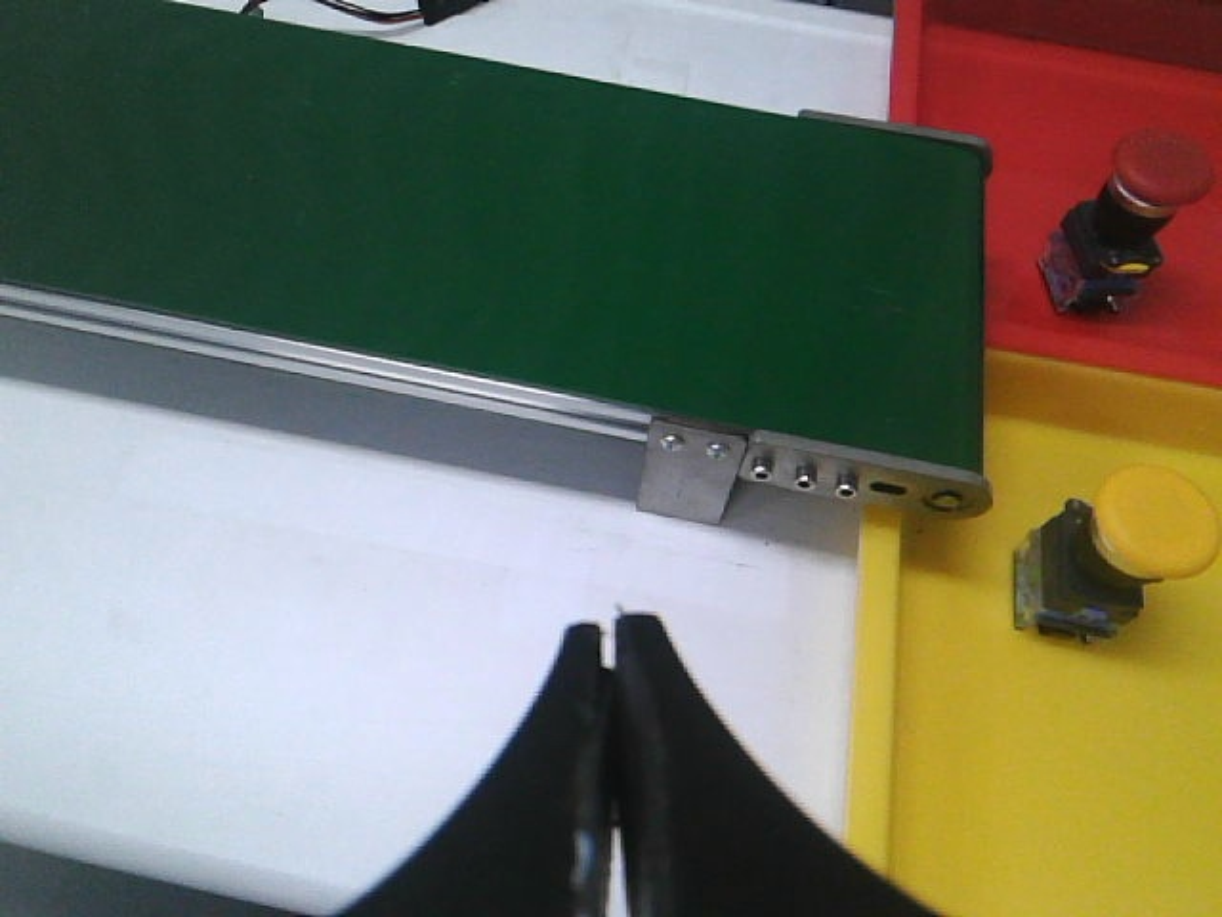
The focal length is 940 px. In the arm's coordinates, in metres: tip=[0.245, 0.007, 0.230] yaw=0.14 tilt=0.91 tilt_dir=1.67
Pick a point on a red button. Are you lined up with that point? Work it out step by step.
Red button: pixel (1165, 170)
Spot straight below the gripper: (592, 895)
Gap right in the image ~ 0.221 m
Gap up in the image ~ 0.244 m
Image right, in the arm's axes = (cos(yaw), sin(yaw)) = (cos(0.14), sin(0.14)) = (0.990, 0.140)
Image up, in the arm's axes = (-sin(yaw), cos(yaw)) = (-0.140, 0.990)
Move = gap right * image right + gap up * image up = 0.221 * (0.990, 0.140) + 0.244 * (-0.140, 0.990) = (0.185, 0.273) m
Target = tip + move = (0.245, 0.007) + (0.185, 0.273) = (0.430, 0.280) m
Distance to move = sqrt(0.185**2 + 0.273**2) = 0.330 m
Lined up (within 0.02 m)? 0.330 >= 0.02, so no
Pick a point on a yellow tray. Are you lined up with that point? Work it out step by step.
Yellow tray: pixel (1037, 774)
Spot straight below the gripper: (592, 895)
Gap right in the image ~ 0.154 m
Gap up in the image ~ 0.036 m
Image right, in the arm's axes = (cos(yaw), sin(yaw)) = (cos(0.14), sin(0.14)) = (0.990, 0.140)
Image up, in the arm's axes = (-sin(yaw), cos(yaw)) = (-0.140, 0.990)
Move = gap right * image right + gap up * image up = 0.154 * (0.990, 0.140) + 0.036 * (-0.140, 0.990) = (0.147, 0.057) m
Target = tip + move = (0.245, 0.007) + (0.147, 0.057) = (0.392, 0.064) m
Distance to move = sqrt(0.147**2 + 0.057**2) = 0.158 m
Lined up (within 0.02 m)? 0.158 >= 0.02, so no
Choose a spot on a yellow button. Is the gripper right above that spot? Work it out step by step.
Yellow button: pixel (1156, 524)
Spot straight below the gripper: (592, 895)
Gap right in the image ~ 0.173 m
Gap up in the image ~ 0.095 m
Image right, in the arm's axes = (cos(yaw), sin(yaw)) = (cos(0.14), sin(0.14)) = (0.990, 0.140)
Image up, in the arm's axes = (-sin(yaw), cos(yaw)) = (-0.140, 0.990)
Move = gap right * image right + gap up * image up = 0.173 * (0.990, 0.140) + 0.095 * (-0.140, 0.990) = (0.158, 0.118) m
Target = tip + move = (0.245, 0.007) + (0.158, 0.118) = (0.403, 0.125) m
Distance to move = sqrt(0.158**2 + 0.118**2) = 0.197 m
Lined up (within 0.02 m)? 0.197 >= 0.02, so no
